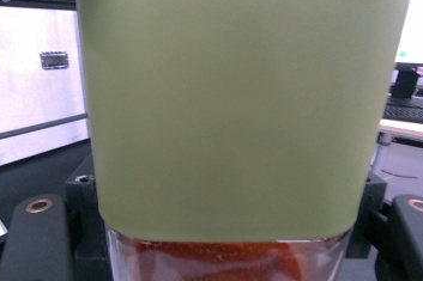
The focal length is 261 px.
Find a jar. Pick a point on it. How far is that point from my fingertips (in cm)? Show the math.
Where the fingertips would meet: pixel (207, 157), depth ≈ 11.2 cm
Jar: pixel (233, 113), depth ≈ 5.2 cm
Forward = object depth - fingertip depth = 5.2 - 11.2 = -6.0 cm
Right of the fingertips ≈ 0.0 cm
Down from the fingertips ≈ -1.3 cm
Distance = √(forward² + right² + down²) = √((-6.0)² + 0.0² + (-1.3)²) = 6.1 cm
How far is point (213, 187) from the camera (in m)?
0.057
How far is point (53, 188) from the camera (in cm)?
22.3
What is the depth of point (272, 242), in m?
0.061
